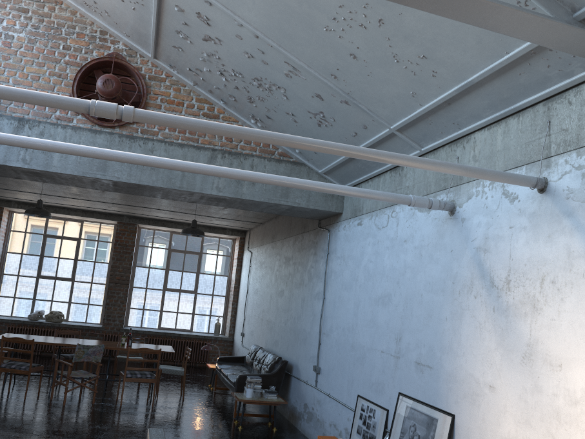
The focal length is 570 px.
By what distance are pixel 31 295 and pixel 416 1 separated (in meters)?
15.1

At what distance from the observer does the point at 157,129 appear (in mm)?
8137

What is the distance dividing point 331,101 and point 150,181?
2974 millimetres

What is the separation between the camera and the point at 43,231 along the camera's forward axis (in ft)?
52.5

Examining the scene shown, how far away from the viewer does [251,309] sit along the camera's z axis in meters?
14.4

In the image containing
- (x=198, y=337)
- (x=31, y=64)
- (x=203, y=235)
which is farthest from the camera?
(x=198, y=337)

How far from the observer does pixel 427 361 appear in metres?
5.65

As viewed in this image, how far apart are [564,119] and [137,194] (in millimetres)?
6402

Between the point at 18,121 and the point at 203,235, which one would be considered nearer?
the point at 18,121

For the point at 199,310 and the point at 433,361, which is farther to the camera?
the point at 199,310

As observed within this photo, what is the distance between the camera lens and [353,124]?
6.59 meters

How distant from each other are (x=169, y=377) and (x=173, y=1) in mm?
9448

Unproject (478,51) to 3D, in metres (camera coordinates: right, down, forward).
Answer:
(1.42, -1.28, 4.36)

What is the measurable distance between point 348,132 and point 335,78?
109 centimetres

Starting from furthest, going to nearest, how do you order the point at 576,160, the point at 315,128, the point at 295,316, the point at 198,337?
the point at 198,337 > the point at 295,316 > the point at 315,128 > the point at 576,160

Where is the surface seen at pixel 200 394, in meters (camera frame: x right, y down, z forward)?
(-1.84, 3.52, 11.53)

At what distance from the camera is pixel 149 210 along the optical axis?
46.5ft

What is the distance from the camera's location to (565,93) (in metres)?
4.21

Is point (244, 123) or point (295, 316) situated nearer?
point (244, 123)

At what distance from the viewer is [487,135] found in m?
5.12

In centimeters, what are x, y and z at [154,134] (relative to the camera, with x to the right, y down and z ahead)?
(-197, -121, 812)

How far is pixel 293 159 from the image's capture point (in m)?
8.62

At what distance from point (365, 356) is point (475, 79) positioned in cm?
380
